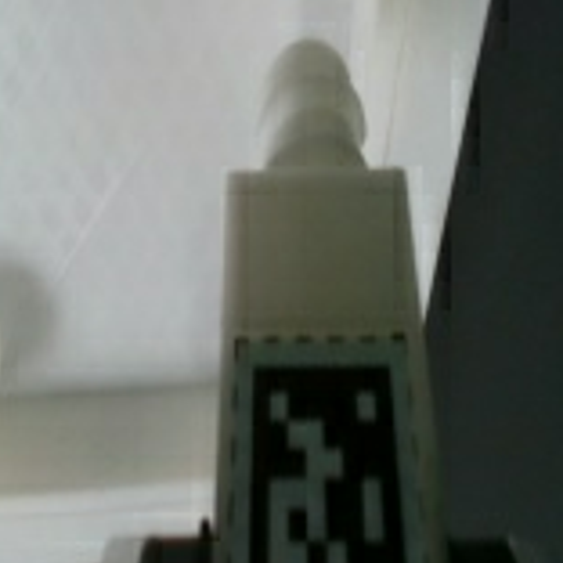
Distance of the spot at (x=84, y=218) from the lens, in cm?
18.7 cm
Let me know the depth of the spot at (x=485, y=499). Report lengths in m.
0.286 m
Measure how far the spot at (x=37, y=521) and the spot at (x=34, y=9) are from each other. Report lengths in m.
0.104 m
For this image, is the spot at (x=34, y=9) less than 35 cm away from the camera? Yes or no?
yes
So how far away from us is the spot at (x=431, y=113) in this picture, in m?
0.154 m
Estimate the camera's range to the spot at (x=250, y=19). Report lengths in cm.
16.5 cm
